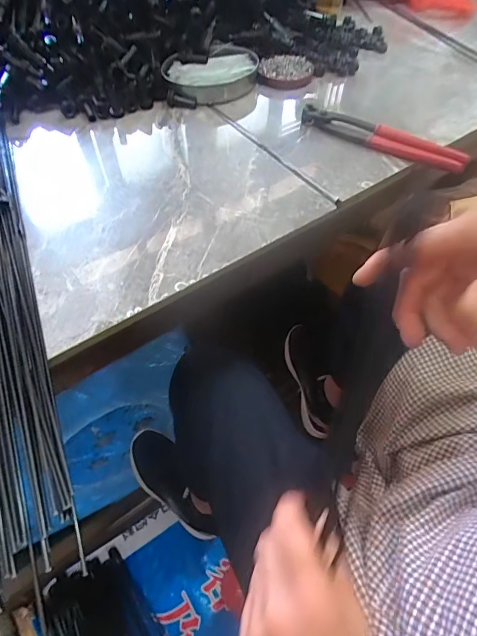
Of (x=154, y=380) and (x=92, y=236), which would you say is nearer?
(x=92, y=236)

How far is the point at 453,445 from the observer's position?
0.42 metres

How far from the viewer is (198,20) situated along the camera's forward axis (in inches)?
20.92

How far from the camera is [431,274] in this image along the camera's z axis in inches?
10.09

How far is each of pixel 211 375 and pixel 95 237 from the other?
0.22 metres

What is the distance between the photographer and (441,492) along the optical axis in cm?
36.9

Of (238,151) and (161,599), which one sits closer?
(238,151)

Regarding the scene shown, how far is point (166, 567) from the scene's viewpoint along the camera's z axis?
0.85 metres

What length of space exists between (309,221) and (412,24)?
52.1 centimetres

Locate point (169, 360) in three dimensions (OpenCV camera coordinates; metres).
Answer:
(-0.201, 0.124, 1.116)

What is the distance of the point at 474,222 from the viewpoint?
0.23 metres

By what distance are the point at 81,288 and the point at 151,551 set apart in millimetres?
765

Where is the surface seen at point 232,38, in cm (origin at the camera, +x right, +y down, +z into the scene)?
(-1.0, -42.4, 58.4)

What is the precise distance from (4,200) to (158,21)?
0.35 meters

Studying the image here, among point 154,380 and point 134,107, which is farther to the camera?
point 154,380

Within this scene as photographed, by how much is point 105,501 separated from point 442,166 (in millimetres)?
949

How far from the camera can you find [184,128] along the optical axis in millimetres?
483

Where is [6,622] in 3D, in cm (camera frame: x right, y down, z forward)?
(-44.3, 58.1, 73.7)

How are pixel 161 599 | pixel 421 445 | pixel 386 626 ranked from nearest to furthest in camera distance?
pixel 386 626, pixel 421 445, pixel 161 599

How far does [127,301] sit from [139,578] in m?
0.78

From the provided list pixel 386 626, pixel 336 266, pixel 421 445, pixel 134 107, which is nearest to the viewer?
pixel 386 626

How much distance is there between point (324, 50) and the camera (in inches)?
22.53

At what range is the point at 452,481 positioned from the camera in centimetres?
37.1
